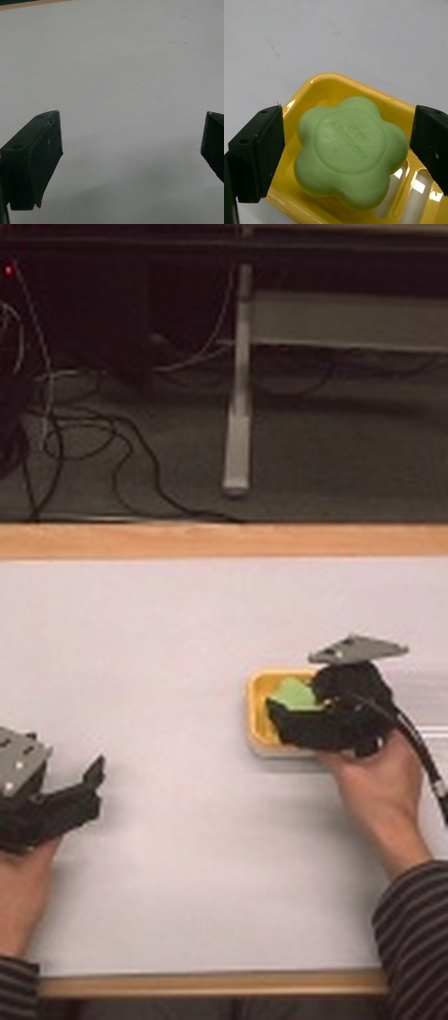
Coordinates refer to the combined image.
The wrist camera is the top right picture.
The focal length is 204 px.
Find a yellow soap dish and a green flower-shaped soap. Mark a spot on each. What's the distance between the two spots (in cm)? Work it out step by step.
Yellow soap dish: pixel (330, 86), depth ≈ 14.8 cm
Green flower-shaped soap: pixel (349, 150), depth ≈ 10.4 cm
Offset in the image plane ≈ 3.9 cm
Depth offset = 14.8 - 10.4 = 4.4 cm
Total distance = √(offset in the image plane² + depth offset²) = √(3.9² + 4.4²) = 5.9 cm
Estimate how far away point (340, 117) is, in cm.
11.5
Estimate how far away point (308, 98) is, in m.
0.14
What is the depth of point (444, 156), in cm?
7.5
